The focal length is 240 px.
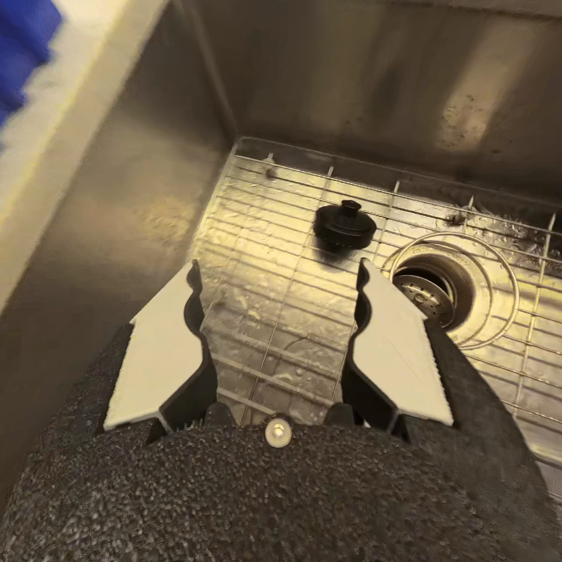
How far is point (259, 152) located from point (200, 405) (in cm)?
30.5

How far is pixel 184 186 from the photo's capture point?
0.250m

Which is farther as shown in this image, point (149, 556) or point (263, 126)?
point (263, 126)

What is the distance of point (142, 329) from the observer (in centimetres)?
8.3

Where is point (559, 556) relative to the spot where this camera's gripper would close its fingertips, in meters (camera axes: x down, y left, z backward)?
(0.061, -0.047, 0.113)

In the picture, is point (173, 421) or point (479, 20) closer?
point (173, 421)

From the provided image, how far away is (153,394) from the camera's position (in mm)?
63

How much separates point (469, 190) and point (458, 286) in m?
0.108

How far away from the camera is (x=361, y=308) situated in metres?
0.105

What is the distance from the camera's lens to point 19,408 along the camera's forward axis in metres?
0.161

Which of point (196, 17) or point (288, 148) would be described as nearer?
point (196, 17)

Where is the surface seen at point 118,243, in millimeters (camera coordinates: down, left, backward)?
(-31, 135, -196)

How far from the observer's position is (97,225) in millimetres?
173

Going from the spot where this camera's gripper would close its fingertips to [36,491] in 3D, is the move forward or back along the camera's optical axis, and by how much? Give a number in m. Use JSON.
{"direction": "back", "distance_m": 0.106}

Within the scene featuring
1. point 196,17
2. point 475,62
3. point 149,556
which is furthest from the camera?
point 196,17

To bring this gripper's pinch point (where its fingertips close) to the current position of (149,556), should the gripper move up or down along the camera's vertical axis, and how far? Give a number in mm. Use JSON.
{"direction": "down", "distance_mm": 57}

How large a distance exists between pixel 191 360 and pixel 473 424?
3.00 inches

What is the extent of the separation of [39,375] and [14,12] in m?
0.214

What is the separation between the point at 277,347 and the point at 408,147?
25.5cm

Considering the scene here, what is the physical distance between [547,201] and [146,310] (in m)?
0.374

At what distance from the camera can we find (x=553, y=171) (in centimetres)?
21.9

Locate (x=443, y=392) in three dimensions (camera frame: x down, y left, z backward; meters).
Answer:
(0.030, -0.044, -0.064)

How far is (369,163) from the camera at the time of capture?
27.9 cm

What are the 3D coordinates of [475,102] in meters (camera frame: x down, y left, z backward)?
(-0.140, -0.153, -0.185)

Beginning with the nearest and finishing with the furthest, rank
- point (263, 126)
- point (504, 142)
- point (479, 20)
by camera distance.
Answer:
point (479, 20), point (504, 142), point (263, 126)

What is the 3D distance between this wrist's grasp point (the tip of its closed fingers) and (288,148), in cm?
20.6

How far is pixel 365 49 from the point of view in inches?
6.90
